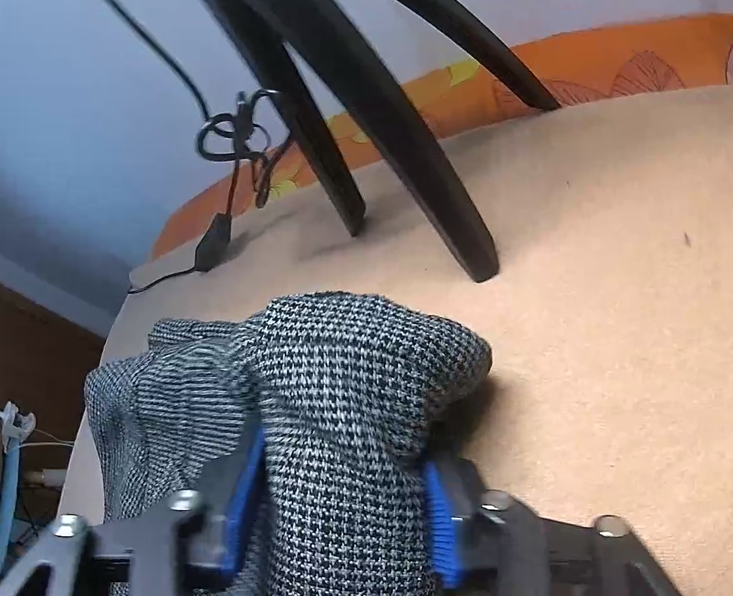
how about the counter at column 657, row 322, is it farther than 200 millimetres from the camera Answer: nope
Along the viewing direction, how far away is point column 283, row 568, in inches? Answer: 3.0 inches
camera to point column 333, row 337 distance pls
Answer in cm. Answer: 9.4 centimetres
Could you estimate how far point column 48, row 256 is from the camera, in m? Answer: 0.940 metres
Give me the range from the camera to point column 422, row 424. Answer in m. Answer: 0.093 metres
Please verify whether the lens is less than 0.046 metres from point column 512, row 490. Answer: nope
